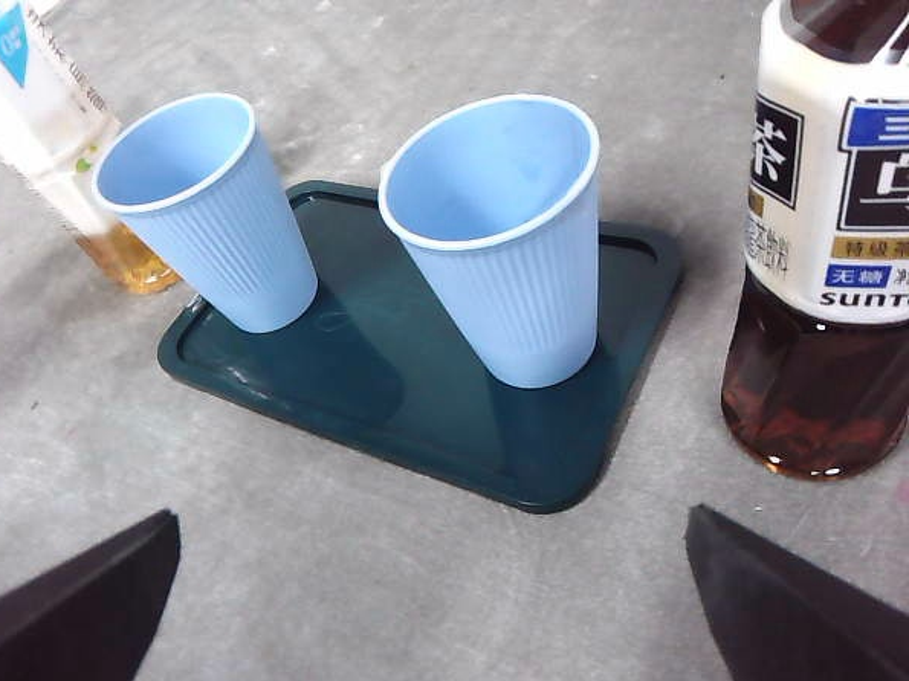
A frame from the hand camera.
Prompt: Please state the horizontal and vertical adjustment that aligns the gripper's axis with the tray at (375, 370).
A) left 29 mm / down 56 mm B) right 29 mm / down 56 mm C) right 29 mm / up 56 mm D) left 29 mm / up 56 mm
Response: A)

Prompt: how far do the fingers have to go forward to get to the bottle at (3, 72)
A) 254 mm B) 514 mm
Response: A)

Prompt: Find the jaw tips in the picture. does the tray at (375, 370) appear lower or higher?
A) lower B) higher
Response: B)

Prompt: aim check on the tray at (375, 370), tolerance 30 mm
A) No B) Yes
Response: A)

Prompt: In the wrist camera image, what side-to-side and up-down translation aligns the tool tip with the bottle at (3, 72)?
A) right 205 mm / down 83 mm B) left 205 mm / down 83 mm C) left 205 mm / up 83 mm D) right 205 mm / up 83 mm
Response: C)

